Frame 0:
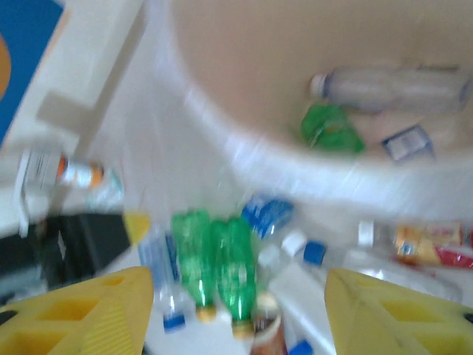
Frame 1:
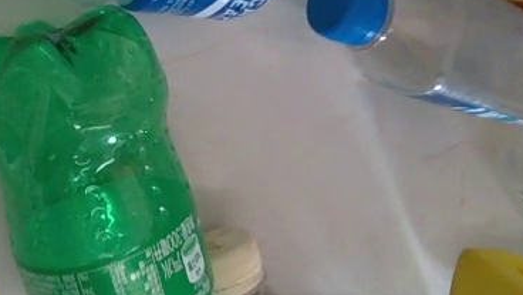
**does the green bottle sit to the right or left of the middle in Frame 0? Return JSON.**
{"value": "right"}

